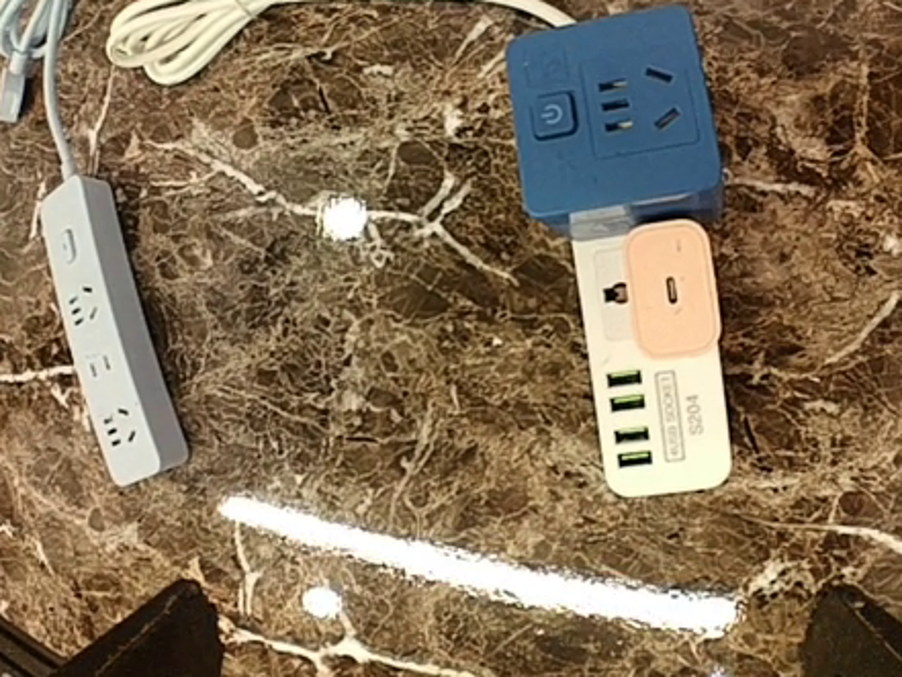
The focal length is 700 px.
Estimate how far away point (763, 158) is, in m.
0.275
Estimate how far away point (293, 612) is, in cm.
33.0
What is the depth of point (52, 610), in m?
0.386
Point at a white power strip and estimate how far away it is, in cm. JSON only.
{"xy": [119, 377], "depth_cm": 32.8}
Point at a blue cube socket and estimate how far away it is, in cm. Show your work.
Pixel: (610, 93)
Endpoints: (516, 139), (710, 110)
Size in the image = sqrt((710 - 516)^2 + (139 - 110)^2) = 196 px
Real size ≈ 5.8 cm
Depth = focal length * real size / size in the image = 700 * 5.8 / 196 = 20.7 cm
